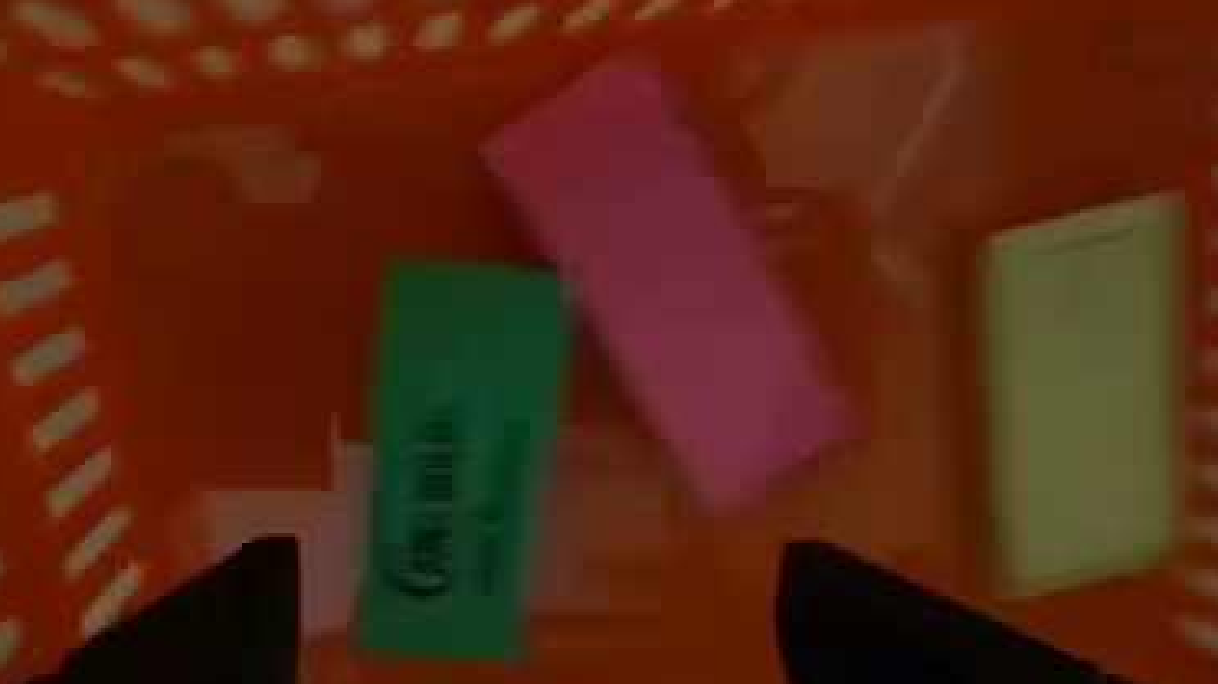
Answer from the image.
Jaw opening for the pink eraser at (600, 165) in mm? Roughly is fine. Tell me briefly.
Maybe 19 millimetres.
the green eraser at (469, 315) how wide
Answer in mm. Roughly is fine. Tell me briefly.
Somewhere near 19 millimetres.
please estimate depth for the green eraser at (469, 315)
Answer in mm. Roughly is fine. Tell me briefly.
114 millimetres from the camera.
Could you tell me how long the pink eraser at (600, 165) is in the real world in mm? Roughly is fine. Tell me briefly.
Approximately 50 millimetres.
